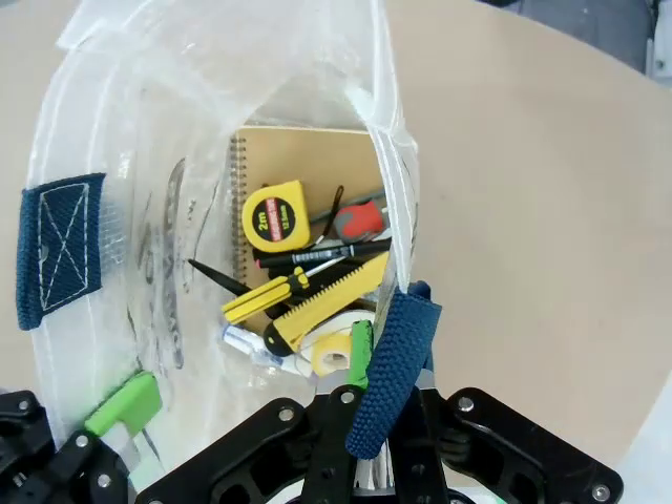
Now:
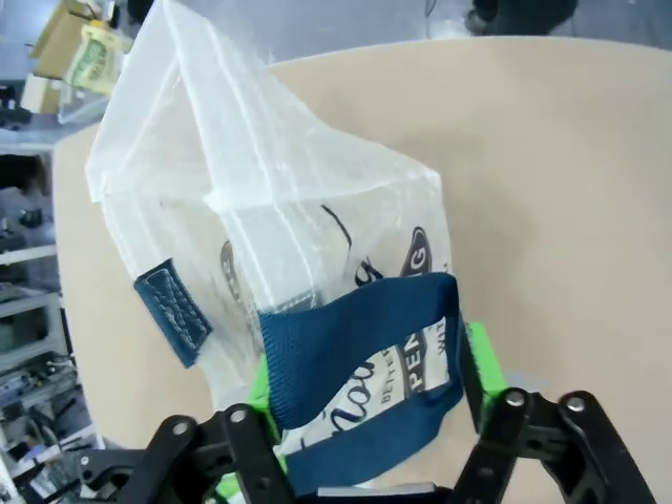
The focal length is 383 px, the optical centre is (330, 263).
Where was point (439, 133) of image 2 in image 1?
[417, 76]
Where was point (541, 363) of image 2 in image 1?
[471, 329]
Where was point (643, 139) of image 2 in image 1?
[612, 142]
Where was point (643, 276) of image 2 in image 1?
[582, 266]
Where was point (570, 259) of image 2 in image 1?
[520, 234]
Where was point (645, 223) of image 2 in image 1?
[595, 218]
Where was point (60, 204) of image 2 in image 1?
out of view
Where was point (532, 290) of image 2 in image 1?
[478, 256]
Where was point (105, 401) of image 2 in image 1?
out of view
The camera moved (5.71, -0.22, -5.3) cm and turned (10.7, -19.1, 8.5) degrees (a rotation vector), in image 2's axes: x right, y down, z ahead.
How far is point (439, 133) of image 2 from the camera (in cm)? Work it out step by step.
Match in image 1: (417, 76)
Lens distortion: too large to triangulate
Depth ≈ 37.3 cm
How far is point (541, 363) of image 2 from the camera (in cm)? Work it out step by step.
Match in image 1: (471, 329)
Lens distortion: too large to triangulate
Depth ≈ 34.3 cm
